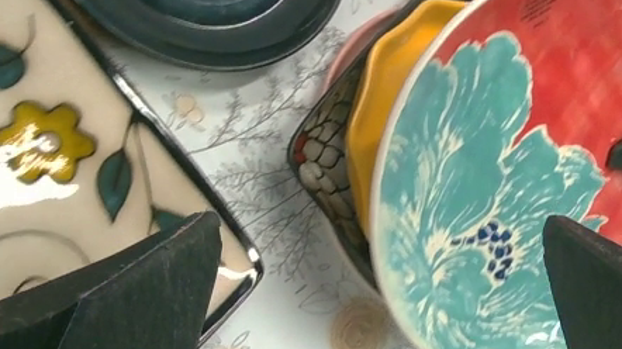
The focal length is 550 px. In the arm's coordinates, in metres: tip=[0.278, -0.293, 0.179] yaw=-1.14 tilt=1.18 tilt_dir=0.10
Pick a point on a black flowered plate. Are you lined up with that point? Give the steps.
Black flowered plate: pixel (317, 152)
Going straight down, the gripper lands at: (187, 243)
Offset right in the picture ≈ 0.054 m
Offset up in the picture ≈ 0.048 m
Picture right, in the arm's axes = (cos(yaw), sin(yaw)) = (cos(-1.14), sin(-1.14)) = (0.418, -0.909)
Picture up, in the arm's axes = (-sin(yaw), cos(yaw)) = (0.909, 0.418)
Move = offset right · picture right + offset up · picture up = 0.054 · (0.418, -0.909) + 0.048 · (0.909, 0.418) = (0.066, -0.029) m
Goal = tip + move = (0.278, -0.293) + (0.066, -0.029) = (0.344, -0.322) m
Distance to move = √(0.066² + (-0.029)²) = 0.072 m
Lined up (within 0.02 m)? 0.072 ≥ 0.02, so no
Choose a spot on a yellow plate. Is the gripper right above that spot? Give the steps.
Yellow plate: pixel (401, 47)
Going straight down, the gripper lands at: (187, 243)
Offset right in the picture ≈ 0.098 m
Offset up in the picture ≈ 0.112 m
Picture right, in the arm's axes = (cos(yaw), sin(yaw)) = (cos(-1.14), sin(-1.14)) = (0.418, -0.909)
Picture up, in the arm's axes = (-sin(yaw), cos(yaw)) = (0.909, 0.418)
Move = offset right · picture right + offset up · picture up = 0.098 · (0.418, -0.909) + 0.112 · (0.909, 0.418) = (0.143, -0.042) m
Goal = tip + move = (0.278, -0.293) + (0.143, -0.042) = (0.421, -0.335) m
Distance to move = √(0.143² + (-0.042)²) = 0.149 m
Lined up (within 0.02 m)? 0.149 ≥ 0.02, so no
